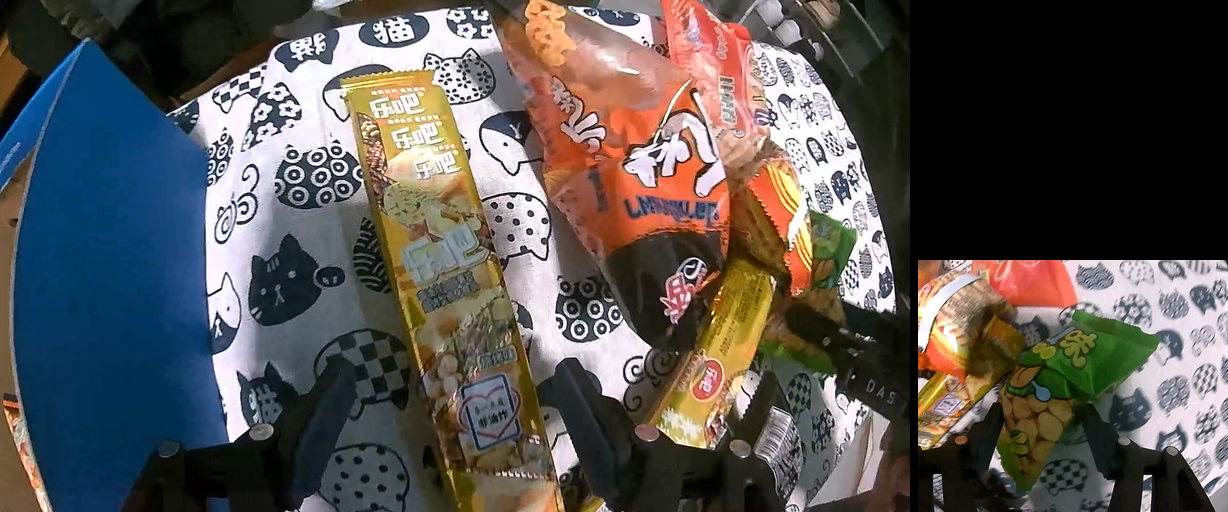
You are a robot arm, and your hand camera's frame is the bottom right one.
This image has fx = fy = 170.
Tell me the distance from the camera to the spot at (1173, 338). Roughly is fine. About 149 mm.
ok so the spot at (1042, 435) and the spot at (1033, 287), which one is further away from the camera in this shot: The spot at (1033, 287).
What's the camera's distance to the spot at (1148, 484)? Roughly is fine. About 131 mm.
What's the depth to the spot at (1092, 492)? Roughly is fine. About 131 mm.
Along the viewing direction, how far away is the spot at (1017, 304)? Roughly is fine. About 140 mm.
